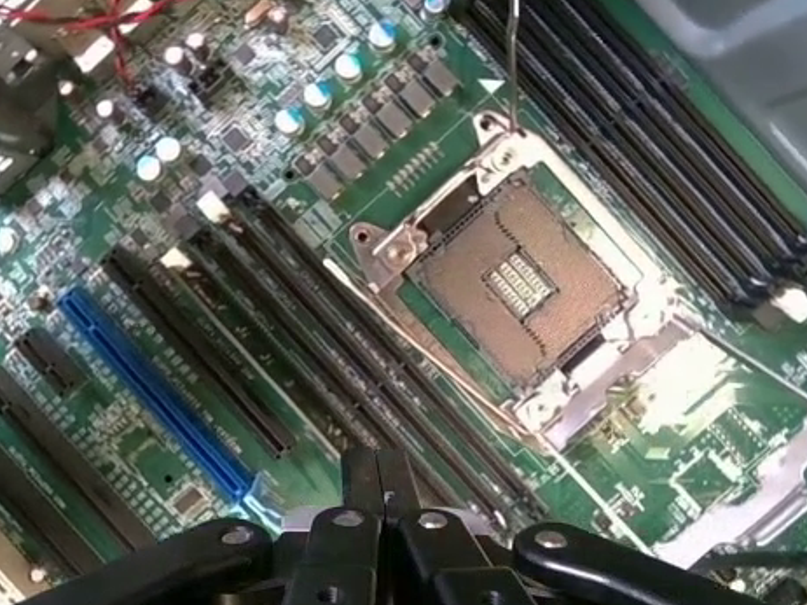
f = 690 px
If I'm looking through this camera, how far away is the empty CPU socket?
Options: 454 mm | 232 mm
232 mm
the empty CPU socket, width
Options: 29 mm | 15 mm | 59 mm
59 mm
